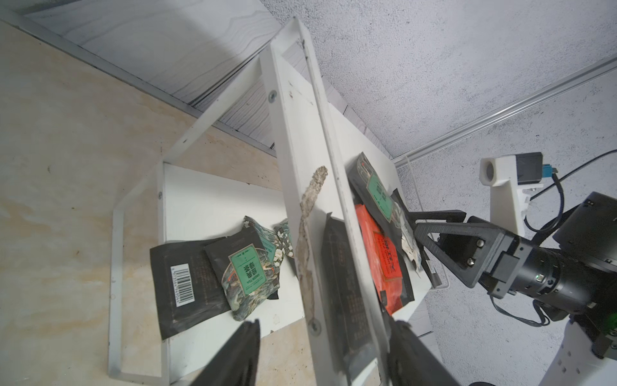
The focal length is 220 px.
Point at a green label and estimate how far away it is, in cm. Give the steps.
Location: (245, 259)
Opposite edges: (241, 250), (257, 288)
Apparent span = sqrt((257 - 241)^2 + (288 - 250)^2) = 41 px
Real span ≈ 4.8 cm
Distance = focal length * real span / apparent span = 220 * 4.8 / 41 = 25.8 cm
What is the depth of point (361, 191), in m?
0.18
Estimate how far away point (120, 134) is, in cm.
34.4
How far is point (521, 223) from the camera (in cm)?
21.9
